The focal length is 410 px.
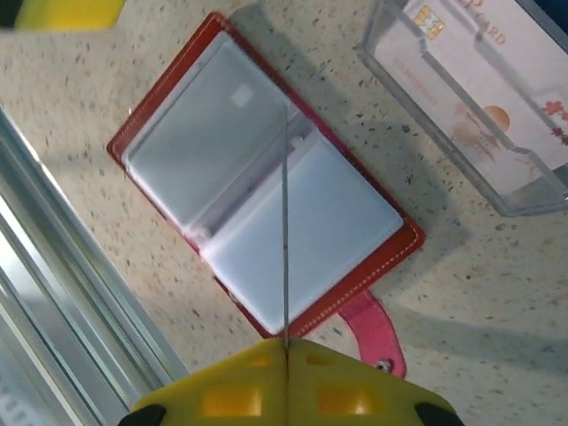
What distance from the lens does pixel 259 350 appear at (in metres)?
0.083

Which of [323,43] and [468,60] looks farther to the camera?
[323,43]

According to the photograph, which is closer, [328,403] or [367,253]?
[328,403]

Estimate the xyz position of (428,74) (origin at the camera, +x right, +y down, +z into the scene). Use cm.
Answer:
(5.9, -5.7, 16.5)

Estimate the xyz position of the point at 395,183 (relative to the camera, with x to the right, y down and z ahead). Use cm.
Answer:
(5.4, -1.5, 19.7)

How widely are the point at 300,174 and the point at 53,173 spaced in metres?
0.171

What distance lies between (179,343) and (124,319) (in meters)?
0.045

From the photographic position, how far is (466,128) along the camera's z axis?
0.551 feet

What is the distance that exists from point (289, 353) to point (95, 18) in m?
0.131

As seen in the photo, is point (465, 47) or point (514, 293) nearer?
point (465, 47)

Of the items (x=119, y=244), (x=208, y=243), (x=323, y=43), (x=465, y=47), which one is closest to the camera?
(x=465, y=47)

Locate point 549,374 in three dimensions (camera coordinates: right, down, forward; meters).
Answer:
(0.125, 0.076, 0.188)

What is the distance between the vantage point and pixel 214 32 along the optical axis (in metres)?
0.207

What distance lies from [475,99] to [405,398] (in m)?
0.132

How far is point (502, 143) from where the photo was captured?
0.160 m

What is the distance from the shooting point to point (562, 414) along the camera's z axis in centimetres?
18.9

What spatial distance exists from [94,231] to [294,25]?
0.575 feet

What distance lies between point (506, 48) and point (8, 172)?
0.303 metres

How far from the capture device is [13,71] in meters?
0.260

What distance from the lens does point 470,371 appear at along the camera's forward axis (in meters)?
0.199

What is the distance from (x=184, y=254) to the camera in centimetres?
24.0

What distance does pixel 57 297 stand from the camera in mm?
276

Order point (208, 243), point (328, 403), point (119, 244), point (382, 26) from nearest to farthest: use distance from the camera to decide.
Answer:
point (328, 403) → point (382, 26) → point (208, 243) → point (119, 244)
